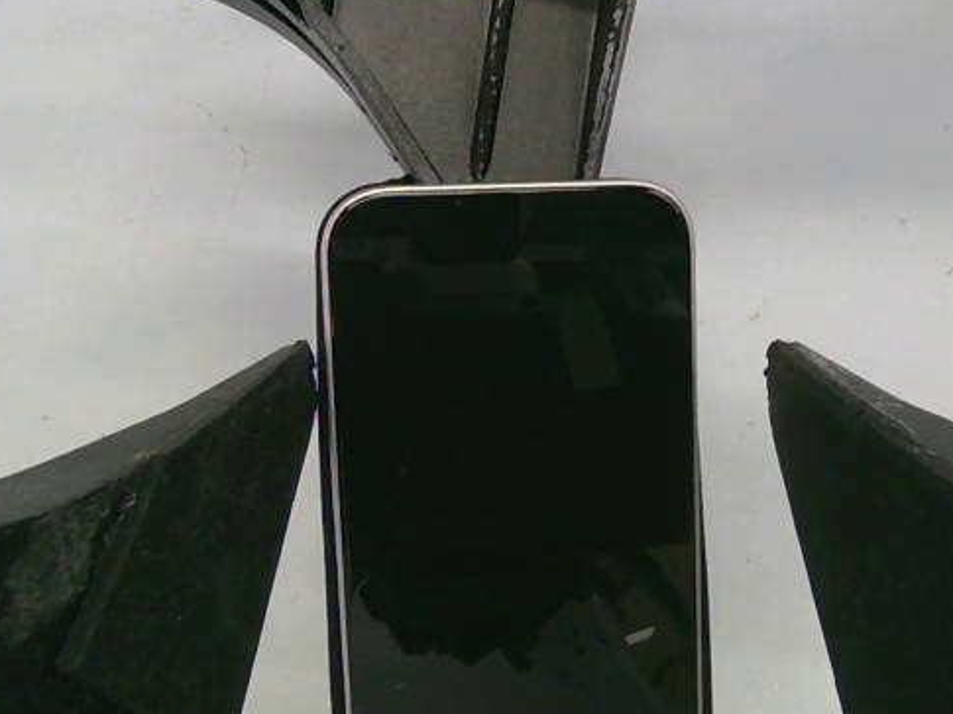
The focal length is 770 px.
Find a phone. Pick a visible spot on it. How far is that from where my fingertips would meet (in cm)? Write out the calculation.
Where the fingertips would meet: at (539, 355), depth ~ 14.9 cm
Phone: at (513, 518), depth ~ 14.4 cm
Forward = object depth - fingertip depth = 14.4 - 14.9 = -0.5 cm
Right of the fingertips ~ -0.5 cm
Down from the fingertips ~ 3.0 cm
Straight-line distance = sqrt(forward**2 + right**2 + down**2) = sqrt((-0.5)**2 + (-0.5)**2 + 3.0**2) = 3.1 cm
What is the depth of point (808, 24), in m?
0.32
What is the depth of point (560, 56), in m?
0.16
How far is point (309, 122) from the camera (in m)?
0.38
